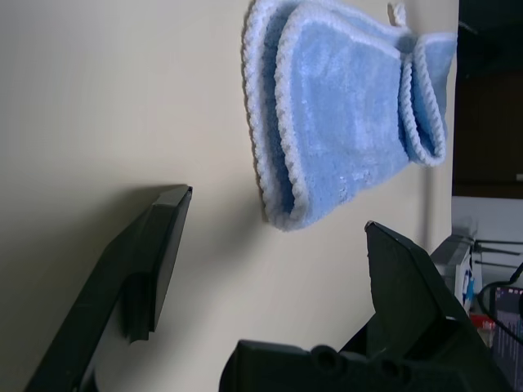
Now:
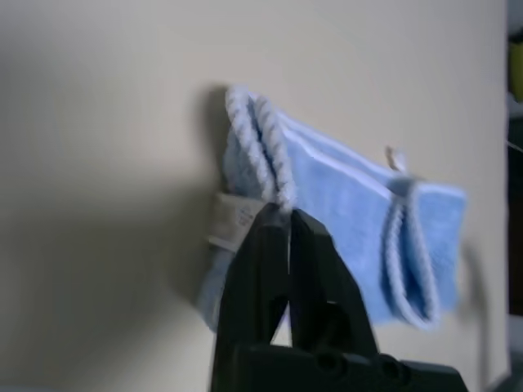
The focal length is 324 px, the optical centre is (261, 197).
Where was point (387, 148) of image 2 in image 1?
[389, 5]
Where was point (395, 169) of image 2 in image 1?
[398, 26]
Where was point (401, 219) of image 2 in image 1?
[411, 76]
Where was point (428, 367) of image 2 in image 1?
on the gripper
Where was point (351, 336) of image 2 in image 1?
on the gripper
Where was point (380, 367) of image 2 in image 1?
on the gripper
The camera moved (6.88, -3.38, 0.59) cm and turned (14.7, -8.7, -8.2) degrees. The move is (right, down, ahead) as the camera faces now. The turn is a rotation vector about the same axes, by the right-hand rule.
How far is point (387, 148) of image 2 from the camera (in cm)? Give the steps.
Match in image 1: (389, 5)
Lens distortion: small
Without the rotation = (389, 5) rotated by (-14.7, 8.7, 8.2) degrees = (453, 116)
Shift in x = 453 - 387 = 66 px
Pixels from centre = 453 - 261 = 192 px
Depth = (focal length * move right - pixels from centre * move ahead) / shift = (324 * 6.88 - 192 * 0.59) / 66 = (2229.12 - 113.28) / 66 = 2115.84 / 66 = 32.1 cm
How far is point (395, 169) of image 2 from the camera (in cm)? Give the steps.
Match in image 1: (398, 26)
Lens distortion: small
Without the rotation = (398, 26) rotated by (-14.7, 8.7, 8.2) degrees = (462, 136)
Shift in x = 462 - 395 = 67 px
Pixels from centre = 462 - 261 = 201 px
Depth = (focal length * move right - pixels from centre * move ahead) / shift = (324 * 6.88 - 201 * 0.59) / 67 = (2229.12 - 118.59) / 67 = 2110.53 / 67 = 31.5 cm
